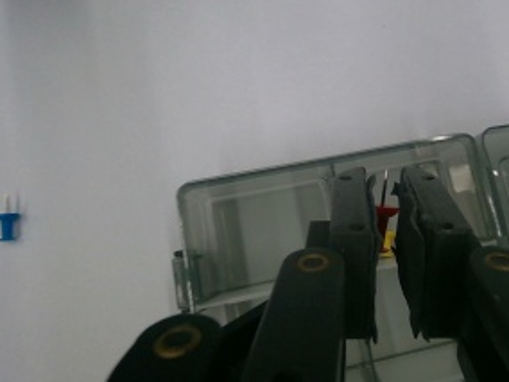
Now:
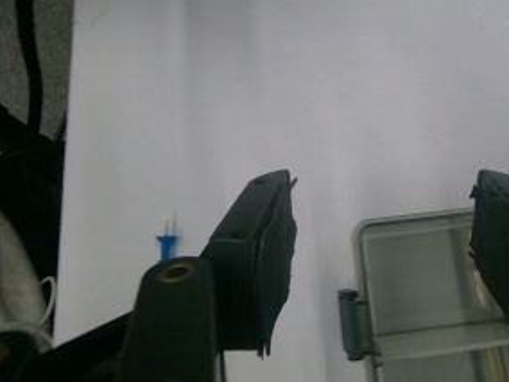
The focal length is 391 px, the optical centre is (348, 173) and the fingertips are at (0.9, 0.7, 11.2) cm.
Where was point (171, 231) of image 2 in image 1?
[14, 209]
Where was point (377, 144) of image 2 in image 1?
[220, 107]
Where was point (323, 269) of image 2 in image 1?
[170, 230]
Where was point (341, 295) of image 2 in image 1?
[175, 255]
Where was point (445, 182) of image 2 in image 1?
[290, 139]
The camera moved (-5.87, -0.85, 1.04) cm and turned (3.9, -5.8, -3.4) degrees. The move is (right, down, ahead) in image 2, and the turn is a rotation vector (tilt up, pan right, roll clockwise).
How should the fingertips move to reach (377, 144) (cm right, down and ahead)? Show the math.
In image 1: (220, 107)
Lens distortion: small
Corrected for the turn = (220, 107) rotated by (-3.9, 5.8, 3.4) degrees = (267, 129)
Shift in x = 267 - 377 = -110 px
Pixels from centre = 267 - 348 = -81 px
Depth = (focal length · move right - pixels from centre · move ahead) / shift = (391 · (-5.87) - (-81) · 1.04) / (-110) = (-2295.17 - (-84.24)) / (-110) = -2210.93 / (-110) = 20.1 cm
Right of the camera = (x - centre x) · depth / focal length = (377 - 348) · 20.1 / 391 = 1.5 cm
Down from the camera = (y - centre y) · depth / focal length = (144 - 173) · 20.1 / 391 = -1.5 cm
From the fingertips = (right, down, depth) - fingertips = (1.5, -1.5, 20.1) - (0.9, 0.7, 11.2) = (0.6, -2.2, 8.9) cm
Is that point where the fingertips would close? no
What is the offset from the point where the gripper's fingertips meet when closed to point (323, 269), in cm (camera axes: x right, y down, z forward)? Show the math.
In image 1: (170, 230)
Lens distortion: small
Corrected for the turn = (170, 230) rotated by (-3.9, 5.8, 3.4) degrees = (210, 245)
Shift in x = 210 - 323 = -113 px
Pixels from centre = 210 - 348 = -138 px
Depth = (focal length · move right - pixels from centre · move ahead) / shift = (391 · (-5.87) - (-138) · 1.04) / (-113) = (-2295.17 - (-143.52)) / (-113) = -2151.65 / (-113) = 19.0 cm
Right of the camera = (x - centre x) · depth / focal length = (323 - 348) · 19.0 / 391 = -1.2 cm
Down from the camera = (y - centre y) · depth / focal length = (269 - 173) · 19.0 / 391 = 4.7 cm
From the fingertips = (right, down, depth) - fingertips = (-1.2, 4.7, 19.0) - (0.9, 0.7, 11.2) = (-2.1, 4.0, 7.8) cm
Is that point where the fingertips would close? no
